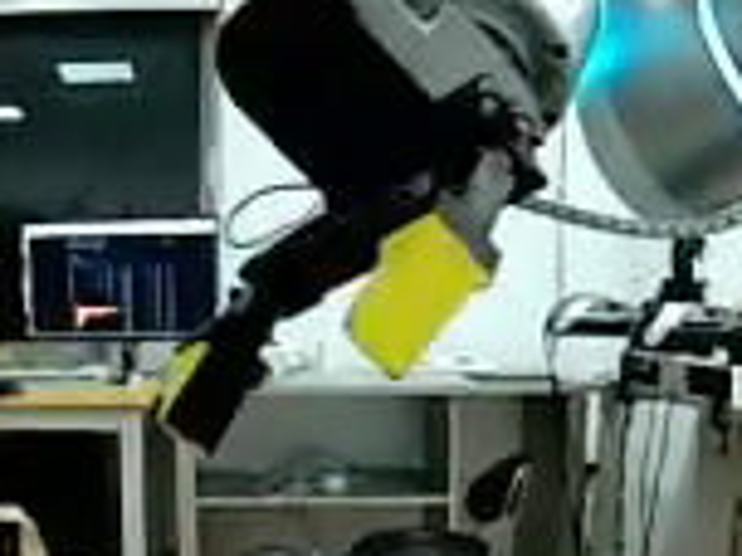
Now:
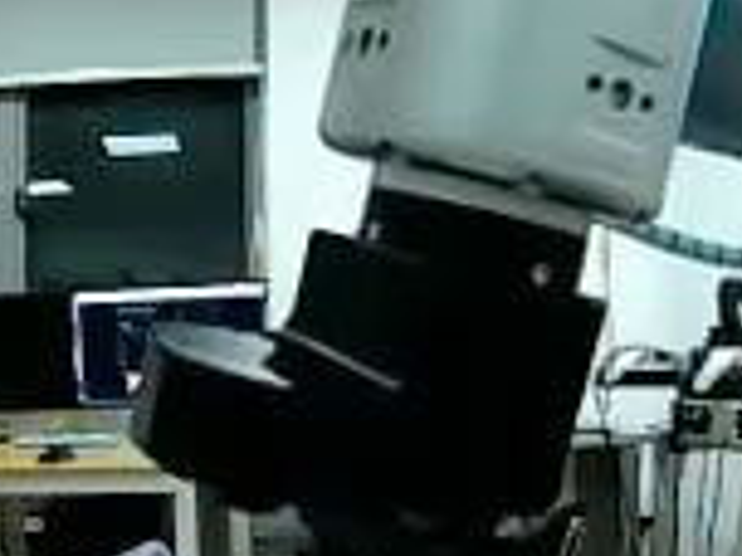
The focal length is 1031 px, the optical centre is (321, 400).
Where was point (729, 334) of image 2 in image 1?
[682, 287]
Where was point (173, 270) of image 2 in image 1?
[124, 202]
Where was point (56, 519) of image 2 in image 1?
[1, 454]
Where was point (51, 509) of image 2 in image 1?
out of view
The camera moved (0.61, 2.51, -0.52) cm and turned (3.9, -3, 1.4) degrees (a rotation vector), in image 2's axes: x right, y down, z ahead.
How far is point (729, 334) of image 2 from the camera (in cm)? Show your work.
Same point in image 1: (682, 287)
Lens distortion: too large to triangulate
Estimated depth ≈ 215.1 cm
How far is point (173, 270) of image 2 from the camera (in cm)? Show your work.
Same point in image 1: (124, 202)
Lens distortion: small
With the camera's turn undone = (124, 202) rotated by (-3.9, 3, -1.4) degrees = (177, 279)
Parallax in y = 279 - 270 = 9 px, too small to triangulate
Estimated depth ≈ 312.0 cm
